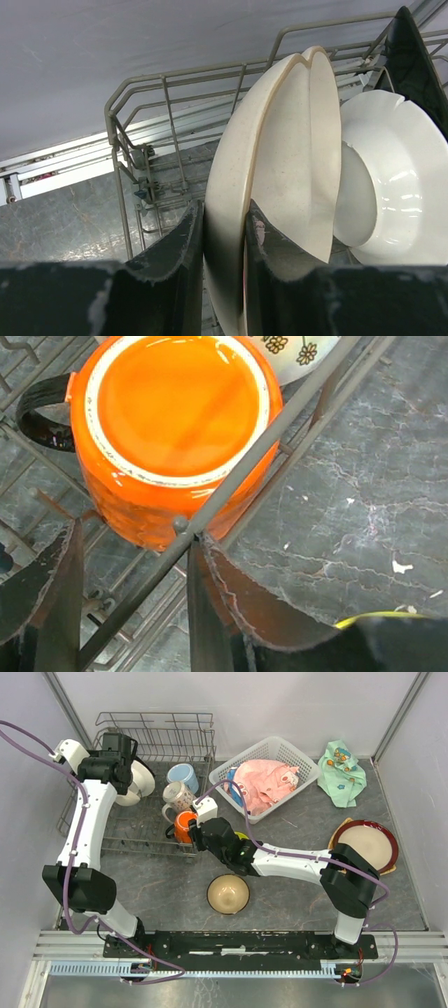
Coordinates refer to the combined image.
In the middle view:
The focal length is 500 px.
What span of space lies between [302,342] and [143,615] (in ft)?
0.57

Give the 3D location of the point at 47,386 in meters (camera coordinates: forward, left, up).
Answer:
(0.224, 0.083, 0.055)

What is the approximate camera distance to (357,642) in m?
0.04

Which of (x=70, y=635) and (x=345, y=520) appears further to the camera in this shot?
(x=345, y=520)

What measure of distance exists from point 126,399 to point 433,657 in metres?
0.17

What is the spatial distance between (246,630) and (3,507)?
10.96 inches

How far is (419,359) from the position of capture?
1.130ft

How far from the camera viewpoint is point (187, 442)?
18.9 centimetres

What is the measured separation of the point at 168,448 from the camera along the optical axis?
187mm

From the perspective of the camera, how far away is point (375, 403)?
335 millimetres

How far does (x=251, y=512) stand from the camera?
0.30 m

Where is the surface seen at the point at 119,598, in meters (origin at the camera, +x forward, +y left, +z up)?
(0.292, 0.062, -0.056)

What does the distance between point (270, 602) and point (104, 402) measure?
12.3cm

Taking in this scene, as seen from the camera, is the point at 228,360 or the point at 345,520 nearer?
the point at 228,360

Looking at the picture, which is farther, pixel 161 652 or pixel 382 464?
pixel 382 464

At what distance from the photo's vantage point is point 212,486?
0.18 m

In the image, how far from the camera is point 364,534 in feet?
1.01
